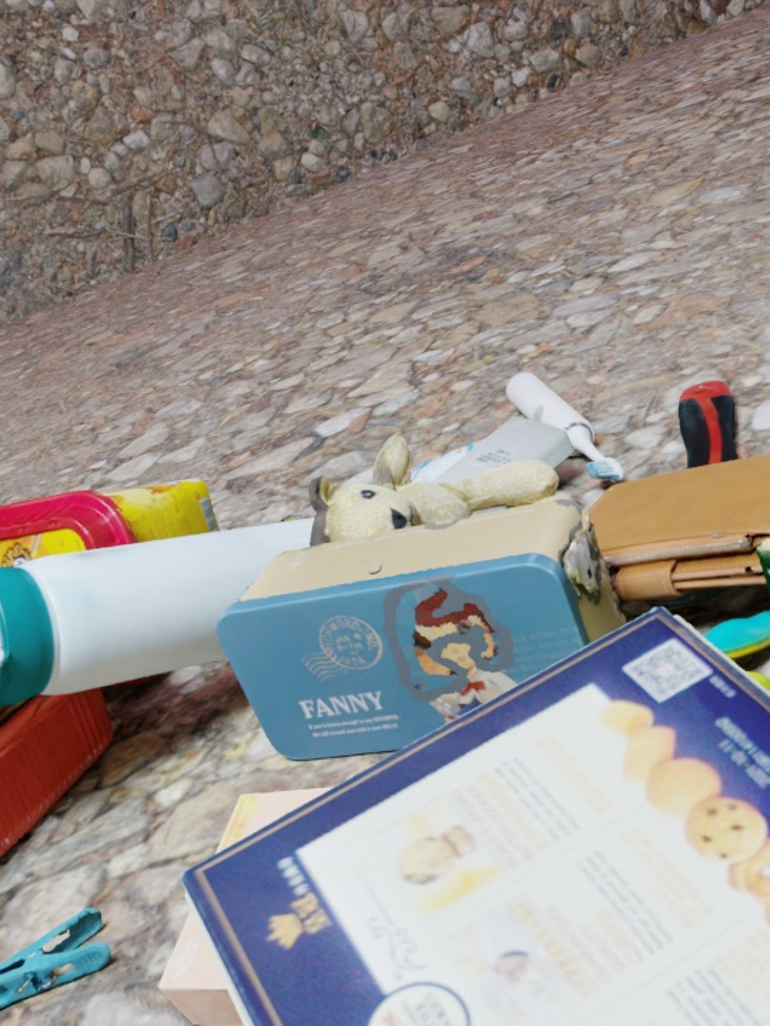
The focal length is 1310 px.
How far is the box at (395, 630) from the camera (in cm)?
58.7
